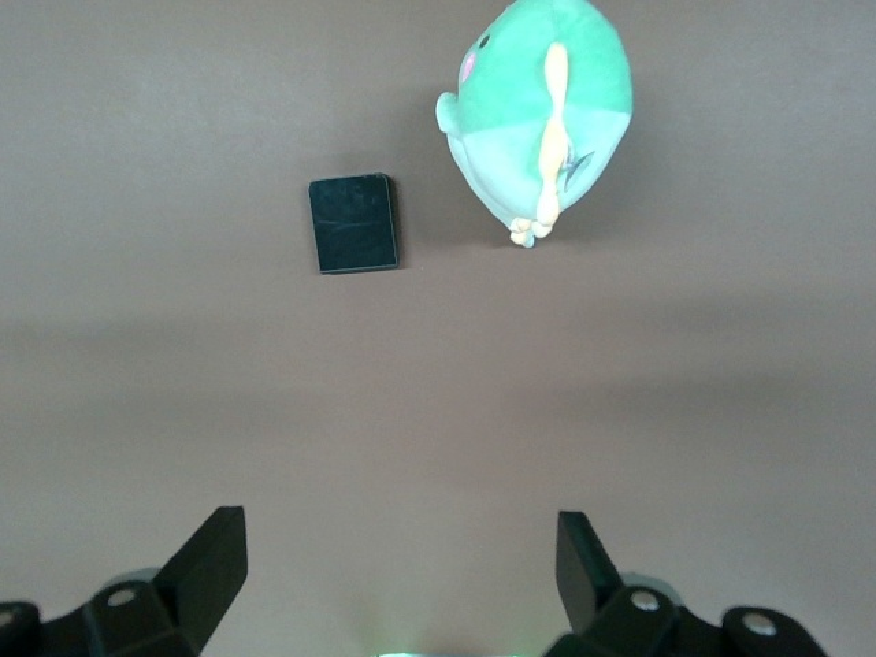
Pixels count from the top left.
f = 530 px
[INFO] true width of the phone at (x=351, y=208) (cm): 7.2
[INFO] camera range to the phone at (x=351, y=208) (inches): 18.5
